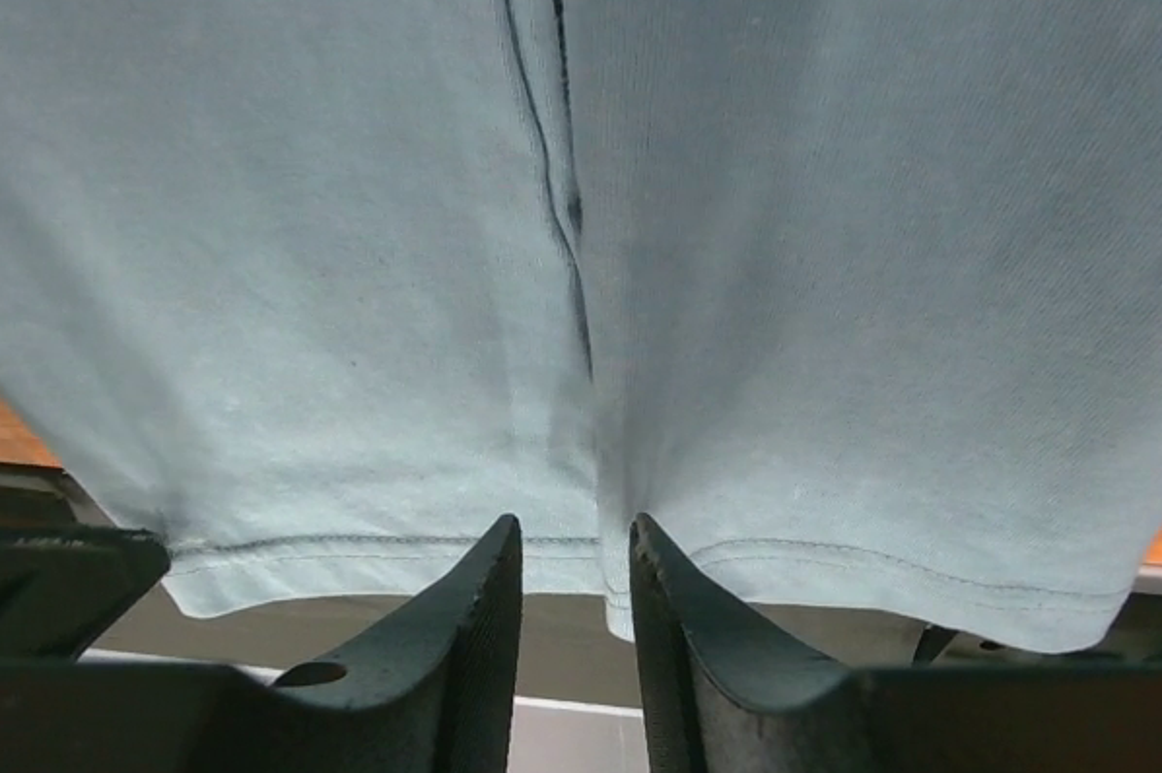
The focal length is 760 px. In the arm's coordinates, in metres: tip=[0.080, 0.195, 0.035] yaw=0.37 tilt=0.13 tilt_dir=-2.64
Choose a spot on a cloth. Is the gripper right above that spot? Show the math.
Cloth: at (817, 267)
Going straight down, the gripper lands at: (587, 464)
Error right in the picture: about 0.035 m
Error up in the picture: about 0.053 m
Picture right, in the arm's axes = (cos(yaw), sin(yaw)) = (cos(0.37), sin(0.37)) = (0.932, 0.362)
Picture up, in the arm's axes = (-sin(yaw), cos(yaw)) = (-0.362, 0.932)
Move = error right * picture right + error up * picture up = 0.035 * (0.932, 0.362) + 0.053 * (-0.362, 0.932) = (0.013, 0.062) m
Target = tip + move = (0.080, 0.195) + (0.013, 0.062) = (0.093, 0.257) m
Length of the move = sqrt(0.013^2 + 0.062^2) = 0.063 m
Lined up (within 0.02 m)? 0.063 >= 0.02, so no
